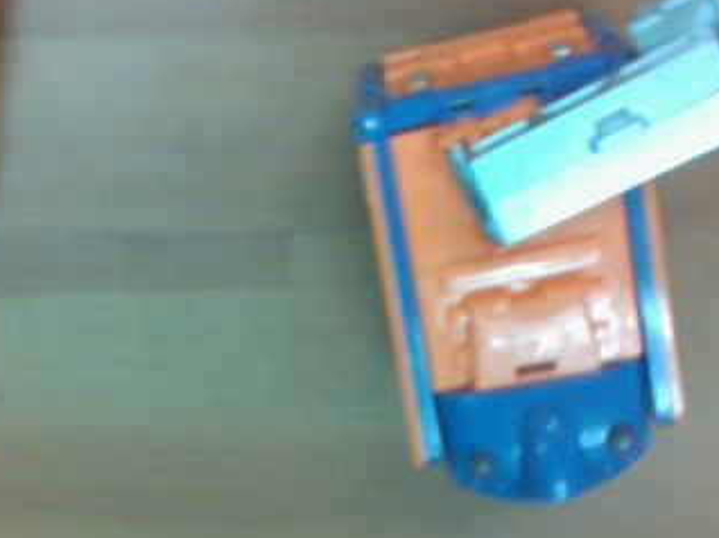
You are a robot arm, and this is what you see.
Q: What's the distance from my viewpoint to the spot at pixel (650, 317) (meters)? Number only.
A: 0.26
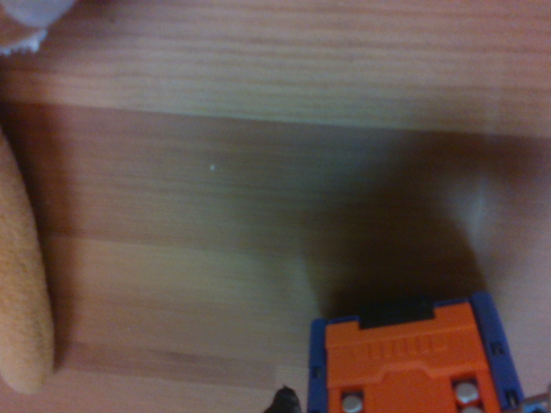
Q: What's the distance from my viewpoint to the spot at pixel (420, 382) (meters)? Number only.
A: 0.11
